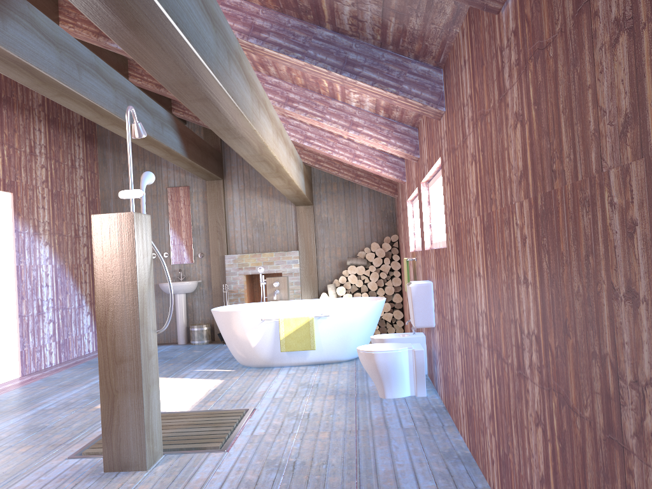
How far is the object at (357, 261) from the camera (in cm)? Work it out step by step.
Edge pixels: (346, 261), (369, 263)
Physical size: about 32.5 cm
Size in pixels = sqrt((369 - 346)^2 + (263 - 261)^2) = 23 px
Focal length: about 560 px
Depth = focal length * physical size / size in pixels = 560 * 32.5 / 23 = 791.3 cm
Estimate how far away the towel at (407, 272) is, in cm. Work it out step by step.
Edge pixels: (404, 258), (406, 291)
Physical size: about 35.3 cm
Size in pixels = sqrt((406 - 404)^2 + (291 - 258)^2) = 33 px
Depth = focal length * physical size / size in pixels = 560 * 35.3 / 33 = 599.0 cm
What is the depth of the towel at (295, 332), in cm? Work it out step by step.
Edge pixels: (279, 333), (314, 333)
Physical size: about 36.7 cm
Size in pixels = 314 - 279 = 35 px
Depth = focal length * physical size / size in pixels = 560 * 36.7 / 35 = 587.2 cm
